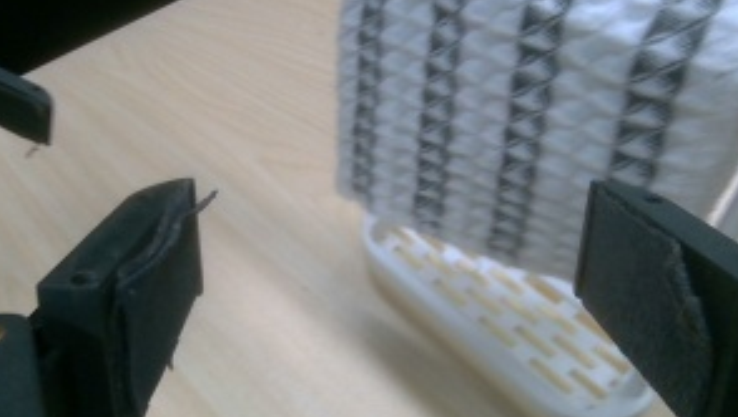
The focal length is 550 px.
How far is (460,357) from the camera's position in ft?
0.932

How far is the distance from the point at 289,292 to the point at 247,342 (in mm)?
37

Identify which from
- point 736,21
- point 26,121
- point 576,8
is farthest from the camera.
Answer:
point 26,121

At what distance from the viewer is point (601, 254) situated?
0.313ft

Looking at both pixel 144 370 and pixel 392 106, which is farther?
pixel 392 106

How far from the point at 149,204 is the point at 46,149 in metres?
0.407

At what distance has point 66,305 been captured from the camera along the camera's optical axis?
6.2 cm

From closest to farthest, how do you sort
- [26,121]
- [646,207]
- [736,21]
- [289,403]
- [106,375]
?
[106,375], [646,207], [736,21], [26,121], [289,403]

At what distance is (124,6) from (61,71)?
2.435 feet

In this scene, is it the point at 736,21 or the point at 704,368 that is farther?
the point at 736,21

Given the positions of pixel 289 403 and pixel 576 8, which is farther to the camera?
pixel 289 403

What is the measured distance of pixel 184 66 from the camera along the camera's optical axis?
485 mm

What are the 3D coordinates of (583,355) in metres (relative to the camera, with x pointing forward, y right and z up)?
(0.269, 0.101, -0.069)

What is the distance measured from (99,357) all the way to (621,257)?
0.077 metres

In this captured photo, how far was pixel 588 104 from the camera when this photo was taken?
0.520ft

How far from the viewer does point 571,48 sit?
6.02 inches

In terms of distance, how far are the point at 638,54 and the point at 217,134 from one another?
336 millimetres

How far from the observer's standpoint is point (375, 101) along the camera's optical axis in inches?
8.58

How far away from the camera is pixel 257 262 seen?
33.3 cm

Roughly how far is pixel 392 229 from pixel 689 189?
0.607 feet

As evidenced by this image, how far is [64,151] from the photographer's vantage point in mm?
414

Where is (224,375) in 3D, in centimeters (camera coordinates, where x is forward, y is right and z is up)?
(28.5, -7.5, -8.6)

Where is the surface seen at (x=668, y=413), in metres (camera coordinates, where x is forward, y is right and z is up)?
(0.262, 0.136, -0.093)
